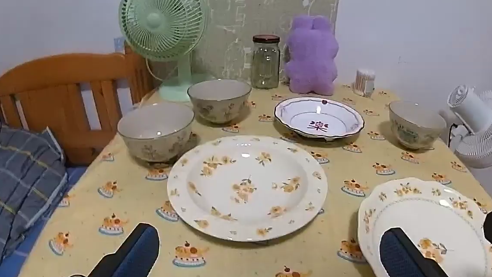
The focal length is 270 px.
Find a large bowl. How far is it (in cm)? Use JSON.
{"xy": [144, 127], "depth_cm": 41.6}
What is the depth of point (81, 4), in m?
0.61
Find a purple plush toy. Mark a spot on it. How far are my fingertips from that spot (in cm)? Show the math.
Where the fingertips would meet: pixel (267, 218), depth ≈ 13.1 cm
Purple plush toy: pixel (312, 43), depth ≈ 64.1 cm
Forward = object depth − fingertip depth = 64.1 − 13.1 = 51.0 cm
Right of the fingertips ≈ 11.4 cm
Down from the fingertips ≈ -30.8 cm
Distance = √(forward² + right² + down²) = √(51.0² + 11.4² + (-30.8)²) = 60.7 cm
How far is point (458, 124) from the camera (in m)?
0.70
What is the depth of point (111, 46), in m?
0.70
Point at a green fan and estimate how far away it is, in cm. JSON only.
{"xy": [163, 10], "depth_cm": 46.3}
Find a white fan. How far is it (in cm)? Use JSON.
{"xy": [487, 133], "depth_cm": 61.8}
